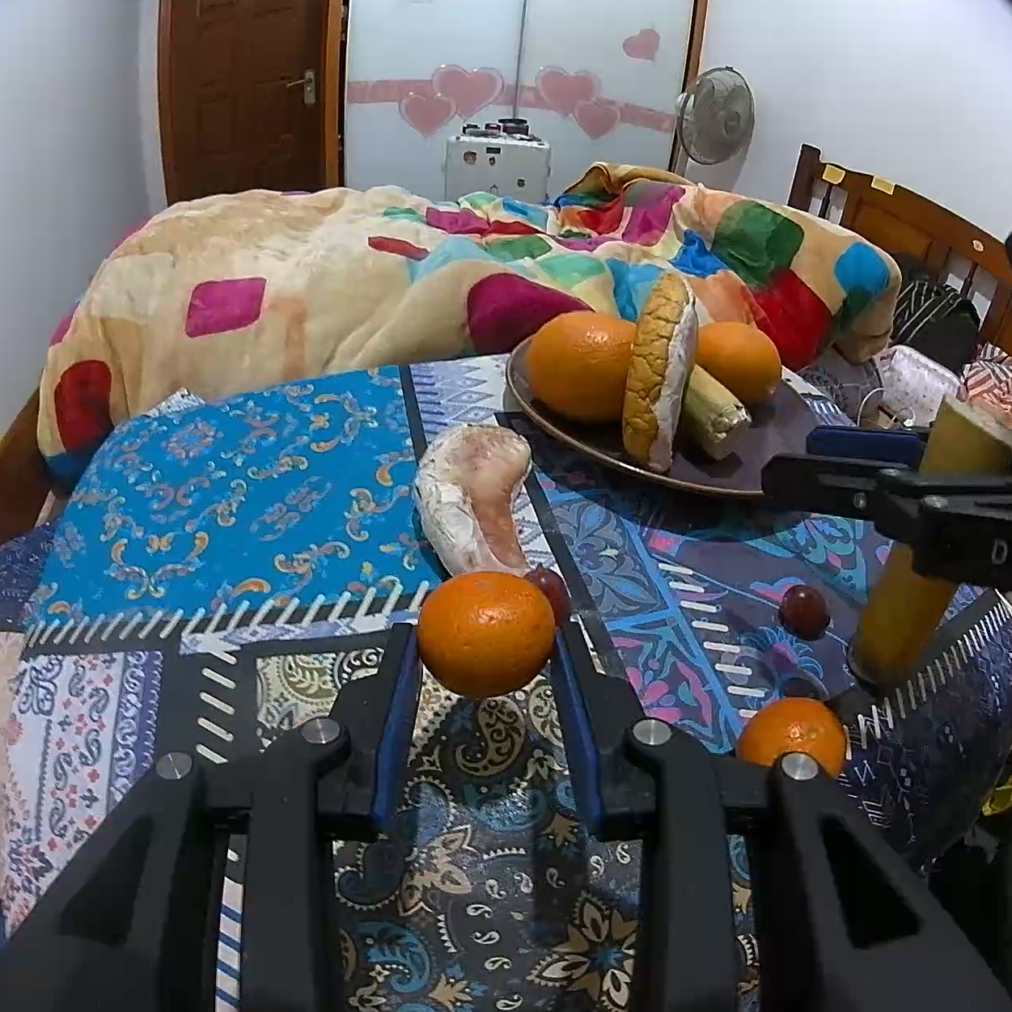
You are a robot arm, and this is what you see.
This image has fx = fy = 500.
Question: If the small orange seen at (484,634) and the peeled pomelo segment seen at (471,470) were slid sideways until both sat on one line of sight from the camera, which would block the view of the other, the peeled pomelo segment or the small orange seen at (484,634)?
Answer: The small orange

Question: In a depth map from this camera where larger values mean farther, would the small orange seen at (484,634) have a larger value than the peeled pomelo segment?
Answer: No

